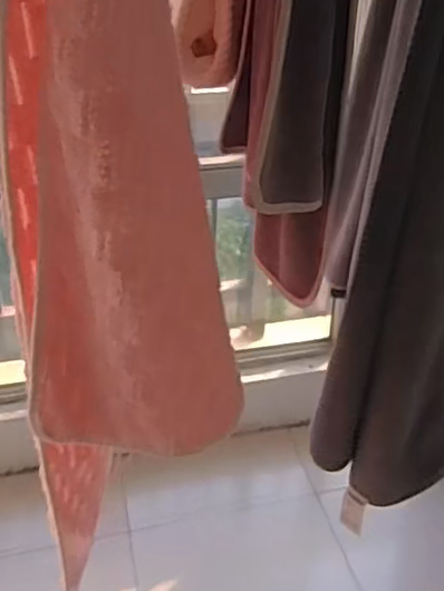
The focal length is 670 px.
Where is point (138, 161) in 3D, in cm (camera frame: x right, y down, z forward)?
(-5.0, -8.1, 39.2)

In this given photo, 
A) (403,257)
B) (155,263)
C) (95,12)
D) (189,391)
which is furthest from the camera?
(403,257)

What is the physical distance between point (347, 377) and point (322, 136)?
29.3 centimetres

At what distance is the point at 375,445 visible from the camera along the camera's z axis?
71.0cm

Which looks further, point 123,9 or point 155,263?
point 155,263

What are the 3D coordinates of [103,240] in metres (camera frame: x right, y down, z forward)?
(-0.073, -0.035, 0.409)

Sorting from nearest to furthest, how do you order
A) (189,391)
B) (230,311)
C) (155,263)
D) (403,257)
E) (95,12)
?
(95,12) < (155,263) < (189,391) < (403,257) < (230,311)

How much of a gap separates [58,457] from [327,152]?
0.348 metres

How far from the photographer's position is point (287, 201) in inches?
20.39

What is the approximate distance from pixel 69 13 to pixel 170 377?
263mm

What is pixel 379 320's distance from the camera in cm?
64.0

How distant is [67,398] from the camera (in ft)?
1.677

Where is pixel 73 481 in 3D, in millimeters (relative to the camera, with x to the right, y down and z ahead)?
(-139, 172, 650)

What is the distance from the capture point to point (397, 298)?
617 mm

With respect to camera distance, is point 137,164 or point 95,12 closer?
point 95,12

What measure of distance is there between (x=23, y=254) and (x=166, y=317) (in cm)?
10.7

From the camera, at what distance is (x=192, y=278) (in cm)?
47.6

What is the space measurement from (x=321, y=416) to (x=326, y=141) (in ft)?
1.096

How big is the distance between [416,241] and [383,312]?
0.282ft

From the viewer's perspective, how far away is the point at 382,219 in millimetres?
584

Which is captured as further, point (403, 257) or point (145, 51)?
point (403, 257)

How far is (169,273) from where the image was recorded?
0.448 metres

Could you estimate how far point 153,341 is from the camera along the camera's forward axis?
465mm
